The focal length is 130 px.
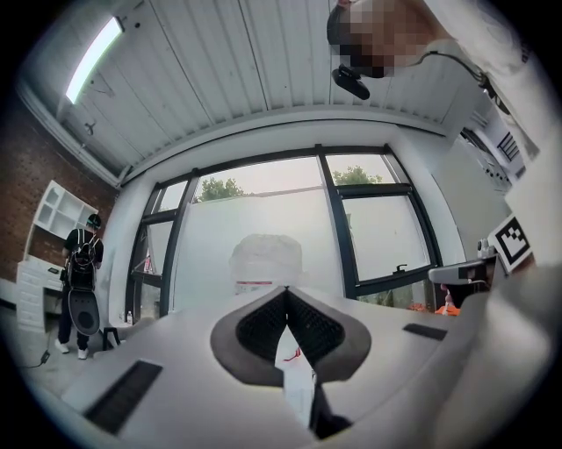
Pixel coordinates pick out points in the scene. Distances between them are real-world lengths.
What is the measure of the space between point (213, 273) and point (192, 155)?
146.1cm

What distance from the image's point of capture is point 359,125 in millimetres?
1134

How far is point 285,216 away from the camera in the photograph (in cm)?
118.6

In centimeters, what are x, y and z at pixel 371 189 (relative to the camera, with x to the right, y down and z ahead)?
(81.4, -31.4, 109.4)

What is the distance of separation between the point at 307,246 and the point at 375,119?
5.307ft

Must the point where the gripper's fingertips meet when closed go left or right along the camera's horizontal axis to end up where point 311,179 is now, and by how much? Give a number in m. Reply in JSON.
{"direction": "right", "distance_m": 0.274}

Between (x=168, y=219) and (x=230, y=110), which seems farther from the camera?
(x=168, y=219)

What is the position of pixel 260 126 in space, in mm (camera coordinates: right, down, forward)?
(-260, -1065, 1259)

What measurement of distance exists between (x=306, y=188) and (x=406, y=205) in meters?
1.019

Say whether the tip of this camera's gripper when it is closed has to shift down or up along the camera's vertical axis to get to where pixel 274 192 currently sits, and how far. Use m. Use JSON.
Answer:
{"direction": "up", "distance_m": 0.364}

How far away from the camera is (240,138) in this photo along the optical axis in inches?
50.38

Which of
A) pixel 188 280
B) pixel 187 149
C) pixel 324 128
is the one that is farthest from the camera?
pixel 187 149

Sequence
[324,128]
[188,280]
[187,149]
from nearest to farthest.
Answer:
[188,280]
[324,128]
[187,149]

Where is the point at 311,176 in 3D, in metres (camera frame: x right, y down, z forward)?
(0.286, -0.490, 1.334)

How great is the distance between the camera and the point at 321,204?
117.6 cm

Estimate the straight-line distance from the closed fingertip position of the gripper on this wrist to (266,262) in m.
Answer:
0.307

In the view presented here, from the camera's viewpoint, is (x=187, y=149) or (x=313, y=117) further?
(x=187, y=149)

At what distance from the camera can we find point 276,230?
1148 millimetres

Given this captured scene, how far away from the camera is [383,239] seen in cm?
94.1

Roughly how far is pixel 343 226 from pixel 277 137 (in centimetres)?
115.5

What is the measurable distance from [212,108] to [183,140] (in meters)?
0.575

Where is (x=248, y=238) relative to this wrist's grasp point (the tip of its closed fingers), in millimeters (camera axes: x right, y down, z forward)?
(-127, -4, 317)

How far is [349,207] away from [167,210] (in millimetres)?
2128

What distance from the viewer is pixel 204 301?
39.08 inches

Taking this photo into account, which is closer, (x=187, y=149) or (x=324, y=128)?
(x=324, y=128)

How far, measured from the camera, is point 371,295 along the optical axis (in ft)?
2.731

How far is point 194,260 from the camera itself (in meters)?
1.149
